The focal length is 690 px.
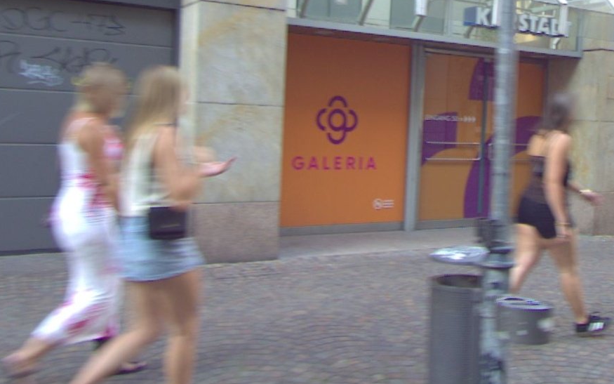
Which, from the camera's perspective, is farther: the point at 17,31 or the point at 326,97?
the point at 326,97

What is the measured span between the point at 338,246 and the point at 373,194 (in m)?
0.77

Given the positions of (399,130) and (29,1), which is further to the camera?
(399,130)

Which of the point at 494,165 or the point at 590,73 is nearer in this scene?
the point at 494,165

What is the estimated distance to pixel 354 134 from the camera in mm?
8348

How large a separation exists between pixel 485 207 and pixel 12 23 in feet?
17.0

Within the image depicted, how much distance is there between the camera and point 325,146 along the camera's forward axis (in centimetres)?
823

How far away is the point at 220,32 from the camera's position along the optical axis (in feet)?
21.2

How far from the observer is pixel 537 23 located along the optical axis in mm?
8346

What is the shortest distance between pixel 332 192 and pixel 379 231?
0.80m

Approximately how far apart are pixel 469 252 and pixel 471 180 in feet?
6.38

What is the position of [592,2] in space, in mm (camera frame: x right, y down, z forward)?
(3722, -2358, 8468)

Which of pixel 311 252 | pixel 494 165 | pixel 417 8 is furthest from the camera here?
pixel 311 252

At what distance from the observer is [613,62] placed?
8.60 metres

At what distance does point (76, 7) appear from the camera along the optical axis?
6.70 metres

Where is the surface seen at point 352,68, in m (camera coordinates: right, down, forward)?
(0.57, -1.42, 8.24)

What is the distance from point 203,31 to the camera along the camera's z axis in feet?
20.9

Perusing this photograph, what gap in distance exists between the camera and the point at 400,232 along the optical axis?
8691 mm

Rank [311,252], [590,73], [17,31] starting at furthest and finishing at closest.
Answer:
[590,73], [311,252], [17,31]

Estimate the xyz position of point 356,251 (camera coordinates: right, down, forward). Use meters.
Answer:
(0.61, 0.68, 8.28)

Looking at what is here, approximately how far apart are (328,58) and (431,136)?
1747mm

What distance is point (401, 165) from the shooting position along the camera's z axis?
8.70 metres

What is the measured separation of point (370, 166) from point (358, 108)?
2.27 feet
